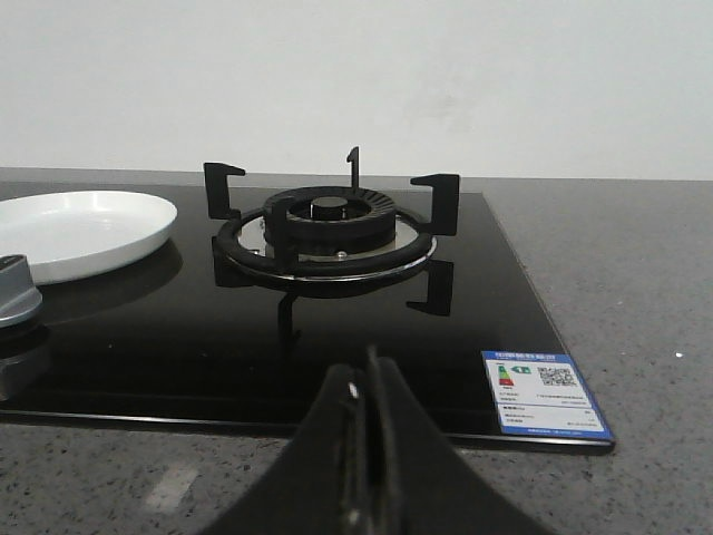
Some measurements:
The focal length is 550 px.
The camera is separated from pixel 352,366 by 0.289 m.
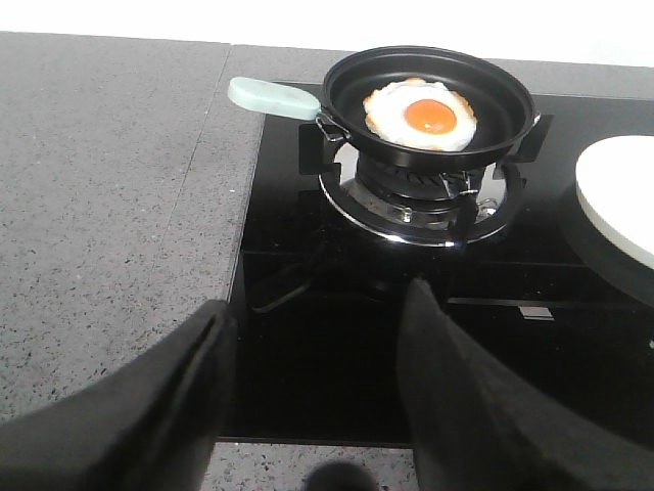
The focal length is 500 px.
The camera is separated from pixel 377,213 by 0.408 m.
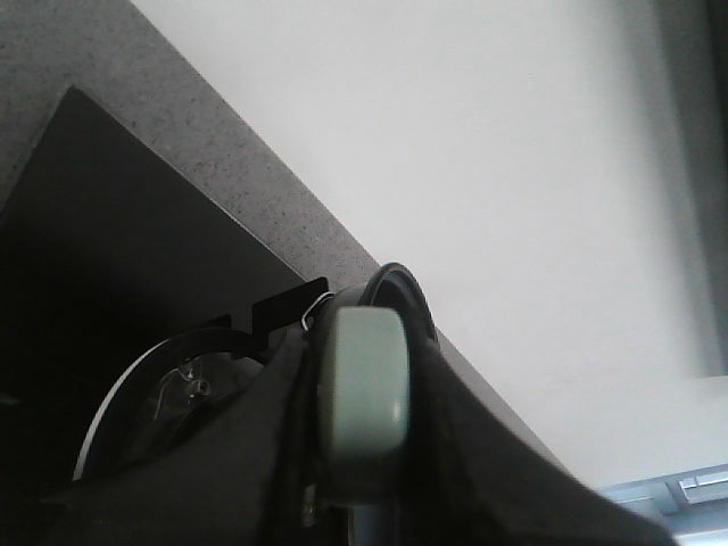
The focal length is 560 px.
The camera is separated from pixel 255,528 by 0.055 m.
